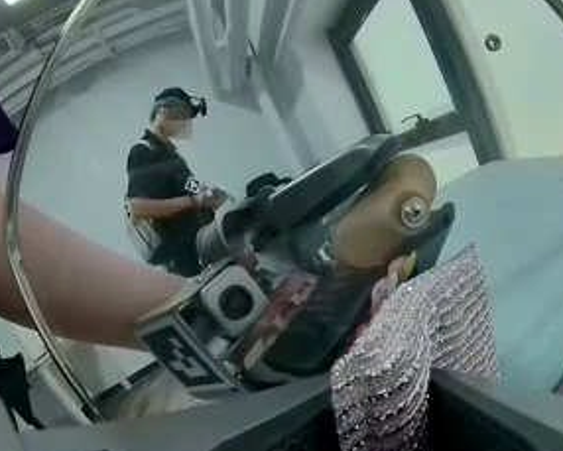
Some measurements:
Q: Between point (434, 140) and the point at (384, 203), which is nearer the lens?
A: point at (384, 203)
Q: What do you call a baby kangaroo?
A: A joey
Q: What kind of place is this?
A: It is an indoor room with pale walls, exposed pipes and a dark-framed door or window.
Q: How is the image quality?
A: Slightly blurry, with fisheye distortion
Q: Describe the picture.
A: A fisheye view shows a hand-held gripper device with a small camera and a black-and-white marker, a sparkly striped cloth at the front, and a person in dark clothes and a headset standing behind.
